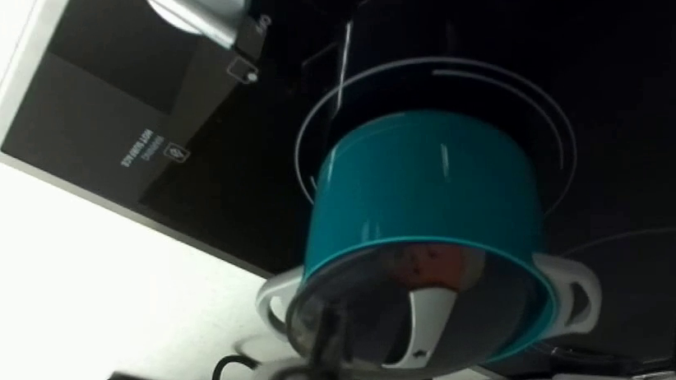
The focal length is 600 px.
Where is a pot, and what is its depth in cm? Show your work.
Pixel: (428, 289)
Edges: (258, 293), (539, 207)
Span in pixels = √((539 − 258)² + (293 − 207)²) = 294 px
Actual span ≈ 12.6 cm
Distance = focal length × actual span ÷ span in pixels = 600 × 12.6 ÷ 294 = 25.7 cm
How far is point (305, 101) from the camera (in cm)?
27.6
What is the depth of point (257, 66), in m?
0.262
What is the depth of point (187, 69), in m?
0.264
